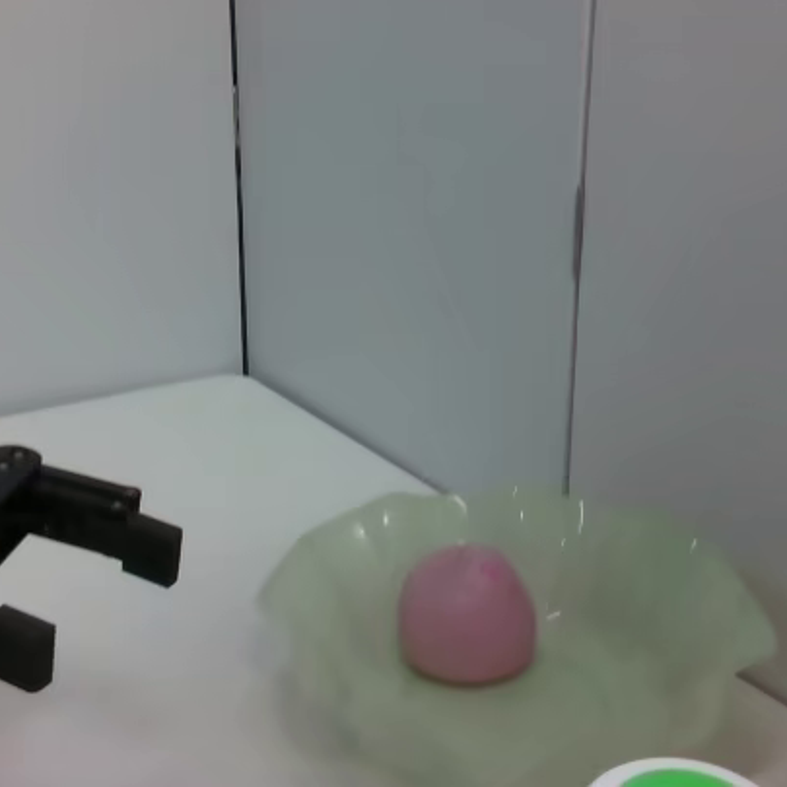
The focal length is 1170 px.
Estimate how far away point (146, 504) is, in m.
0.728
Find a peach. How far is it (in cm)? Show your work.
Location: (467, 615)
Opposite edges: (468, 545), (468, 684)
Apparent size = 684 - 545 = 139 px
True size: about 6.3 cm
Depth = focal length * true size / apparent size = 1170 * 6.3 / 139 = 53.0 cm
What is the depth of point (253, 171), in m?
0.906
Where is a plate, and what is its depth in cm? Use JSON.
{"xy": [653, 622], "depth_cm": 54.8}
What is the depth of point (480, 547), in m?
0.563
